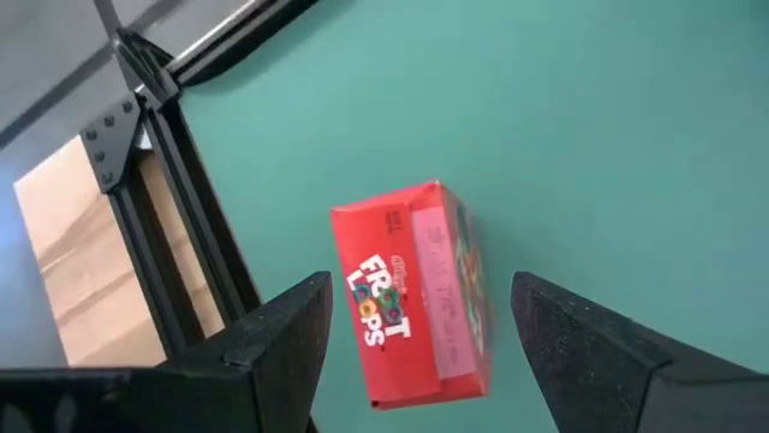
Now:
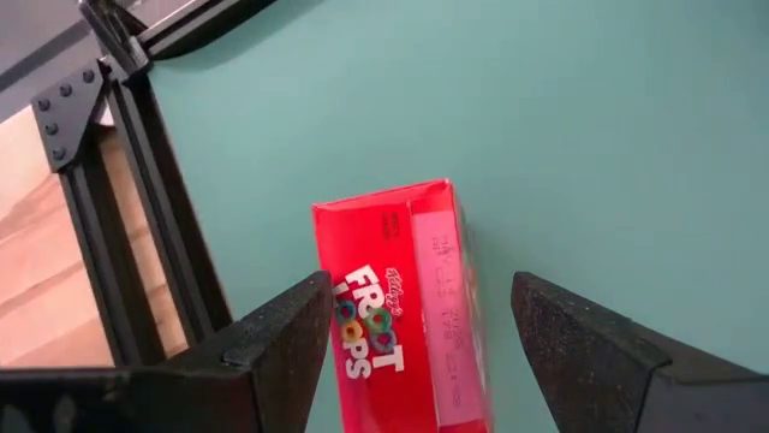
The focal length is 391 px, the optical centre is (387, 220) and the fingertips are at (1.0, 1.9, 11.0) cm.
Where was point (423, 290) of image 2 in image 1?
[422, 272]
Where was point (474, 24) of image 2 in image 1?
[467, 33]
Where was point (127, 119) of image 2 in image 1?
[163, 142]
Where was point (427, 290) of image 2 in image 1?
[425, 272]
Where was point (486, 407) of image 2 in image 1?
[482, 366]
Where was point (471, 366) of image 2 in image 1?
[465, 330]
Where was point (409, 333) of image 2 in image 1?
[413, 307]
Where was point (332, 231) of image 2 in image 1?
[346, 228]
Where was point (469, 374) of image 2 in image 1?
[463, 337]
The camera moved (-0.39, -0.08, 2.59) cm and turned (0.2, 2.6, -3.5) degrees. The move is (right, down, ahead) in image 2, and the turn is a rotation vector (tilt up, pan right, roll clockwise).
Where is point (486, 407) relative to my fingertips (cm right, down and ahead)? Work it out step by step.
Match in image 1: (482, 366)
Lens distortion: small
With the camera's turn undone = (482, 366) rotated by (-0.2, -2.6, 3.5) degrees = (455, 371)
Shift in y = 371 − 407 = -36 px
Pixels from centre = 371 − 220 = 151 px
Depth = (focal length × move down − pixels from centre × move ahead) / shift = (391 × (-0.08) − 151 × 2.59) / (-36) = (-31.28 − 391.09) / (-36) = -422.37 / (-36) = 11.7 cm
Right of the camera = (x − centre x) × depth / focal length = (486 − 387) × 11.7 / 391 = 3.0 cm
Down from the camera = (y − centre y) × depth / focal length = (407 − 220) × 11.7 / 391 = 5.6 cm
From the fingertips = (right, down, depth) − fingertips = (3.0, 5.6, 11.7) − (1.0, 1.9, 11.0) = (2.0, 3.7, 0.7) cm
Would closing now pinch that exact spot? no
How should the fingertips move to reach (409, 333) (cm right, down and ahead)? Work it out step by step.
Match in image 1: (413, 307)
Lens distortion: small
With the camera's turn undone = (413, 307) rotated by (-0.2, -2.6, 3.5) degrees = (390, 309)
Shift in y = 309 − 333 = -24 px
Pixels from centre = 309 − 220 = 89 px
Depth = (focal length × move down − pixels from centre × move ahead) / shift = (391 × (-0.08) − 89 × 2.59) / (-24) = (-31.28 − 230.51) / (-24) = -261.79 / (-24) = 10.9 cm
Right of the camera = (x − centre x) × depth / focal length = (409 − 387) × 10.9 / 391 = 0.6 cm
Down from the camera = (y − centre y) × depth / focal length = (333 − 220) × 10.9 / 391 = 3.2 cm
From the fingertips = (right, down, depth) − fingertips = (0.6, 3.2, 10.9) − (1.0, 1.9, 11.0) = (-0.4, 1.3, -0.1) cm
Would closing now pinch that exact spot? maybe
